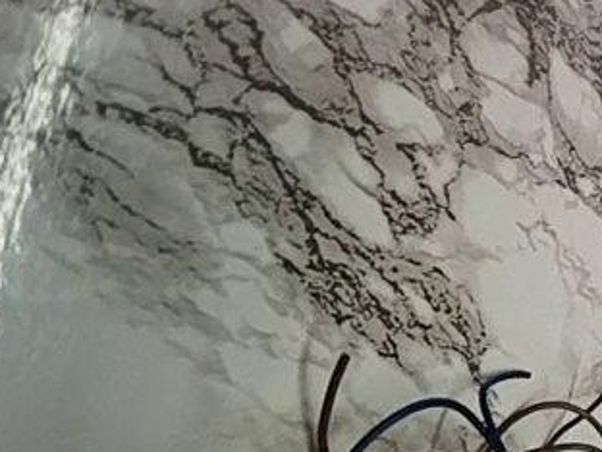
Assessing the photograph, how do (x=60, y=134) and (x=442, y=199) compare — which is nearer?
(x=60, y=134)

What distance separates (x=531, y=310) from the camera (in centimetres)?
16.2

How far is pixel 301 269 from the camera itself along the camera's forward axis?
11.5 cm

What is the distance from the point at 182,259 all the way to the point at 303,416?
1.56 inches

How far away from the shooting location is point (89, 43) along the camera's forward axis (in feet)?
0.29

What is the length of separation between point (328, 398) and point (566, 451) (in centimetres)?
10.7

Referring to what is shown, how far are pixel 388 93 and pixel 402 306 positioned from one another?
0.04m

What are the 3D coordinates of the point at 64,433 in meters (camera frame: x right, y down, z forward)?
(-0.035, 0.031, 0.090)

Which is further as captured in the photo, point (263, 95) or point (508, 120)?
point (508, 120)

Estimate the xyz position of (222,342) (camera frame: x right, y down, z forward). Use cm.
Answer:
(-1.3, 1.9, 10.6)

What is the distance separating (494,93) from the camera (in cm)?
14.8

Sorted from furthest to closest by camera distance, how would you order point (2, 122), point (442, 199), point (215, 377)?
point (442, 199) > point (215, 377) > point (2, 122)

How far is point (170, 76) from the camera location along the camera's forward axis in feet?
0.32

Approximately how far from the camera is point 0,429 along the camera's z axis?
84 millimetres

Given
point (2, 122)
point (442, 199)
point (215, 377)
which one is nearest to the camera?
point (2, 122)

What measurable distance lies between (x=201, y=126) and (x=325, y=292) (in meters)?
0.04

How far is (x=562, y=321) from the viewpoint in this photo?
0.17 metres

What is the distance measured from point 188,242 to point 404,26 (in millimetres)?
65

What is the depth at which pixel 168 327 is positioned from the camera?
0.328ft

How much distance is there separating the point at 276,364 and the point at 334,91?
0.05m

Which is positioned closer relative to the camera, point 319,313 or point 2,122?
point 2,122

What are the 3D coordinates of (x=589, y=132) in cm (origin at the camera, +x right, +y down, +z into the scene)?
(8.5, -2.7, 17.7)

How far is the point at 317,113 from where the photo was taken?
116 mm
